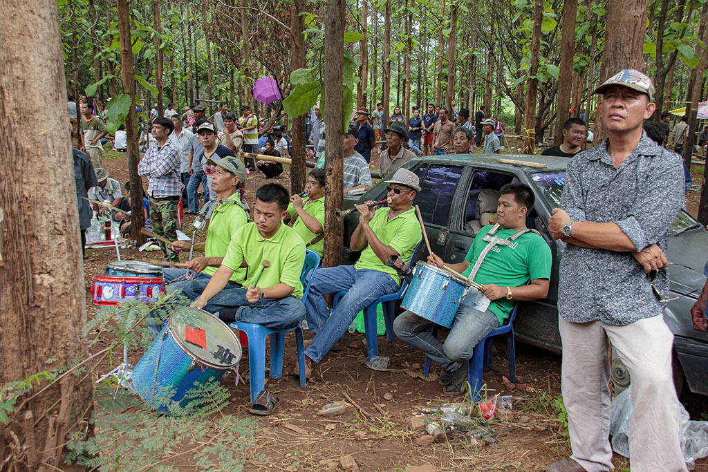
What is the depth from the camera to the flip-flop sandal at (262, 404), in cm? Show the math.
Edges: (269, 391), (253, 414)
True size across the view ≈ 18.5 cm
Size in pixels = sqrt((269 - 253)^2 + (414 - 391)^2) = 28 px
Focal length ≈ 570 px
Distance from the camera = focal length * true size / size in pixels = 570 * 18.5 / 28 = 376.6 cm
